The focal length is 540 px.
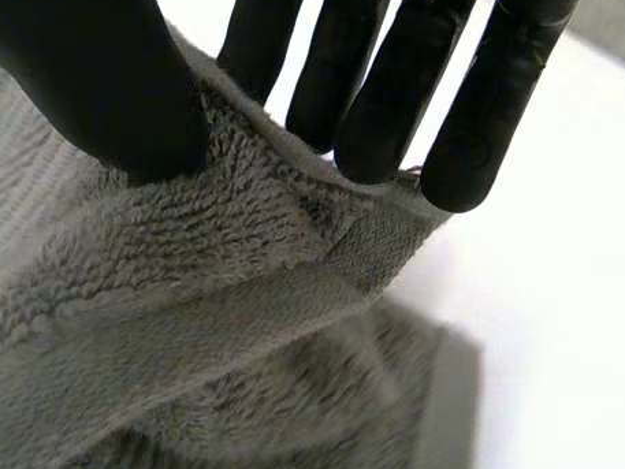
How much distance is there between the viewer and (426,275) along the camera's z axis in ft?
0.794

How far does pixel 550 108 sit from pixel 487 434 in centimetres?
29.0

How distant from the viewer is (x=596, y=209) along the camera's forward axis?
327mm

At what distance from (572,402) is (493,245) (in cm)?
8.0

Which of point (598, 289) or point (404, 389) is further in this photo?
point (598, 289)

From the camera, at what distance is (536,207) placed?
307mm

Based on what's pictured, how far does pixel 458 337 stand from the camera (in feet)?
0.738

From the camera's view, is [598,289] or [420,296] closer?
[420,296]

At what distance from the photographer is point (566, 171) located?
34.7cm

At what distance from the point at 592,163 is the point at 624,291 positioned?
0.396 feet

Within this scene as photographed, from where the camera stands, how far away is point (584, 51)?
1.775 feet

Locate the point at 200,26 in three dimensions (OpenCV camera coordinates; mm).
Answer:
(-69, -128, 321)

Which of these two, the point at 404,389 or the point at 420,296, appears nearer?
the point at 404,389

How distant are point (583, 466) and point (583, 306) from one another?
0.083 metres

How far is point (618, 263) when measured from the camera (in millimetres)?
297

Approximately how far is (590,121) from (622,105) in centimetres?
7.7

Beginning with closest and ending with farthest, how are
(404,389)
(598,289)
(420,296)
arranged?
(404,389) → (420,296) → (598,289)

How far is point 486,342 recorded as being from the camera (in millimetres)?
228

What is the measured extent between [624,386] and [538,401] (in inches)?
1.93

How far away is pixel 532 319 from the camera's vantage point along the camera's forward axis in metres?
0.246

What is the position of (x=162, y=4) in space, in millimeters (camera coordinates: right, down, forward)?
(-94, -144, 324)

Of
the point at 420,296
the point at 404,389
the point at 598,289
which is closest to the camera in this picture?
the point at 404,389

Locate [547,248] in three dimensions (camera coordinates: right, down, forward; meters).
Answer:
(0.122, 0.007, 0.285)
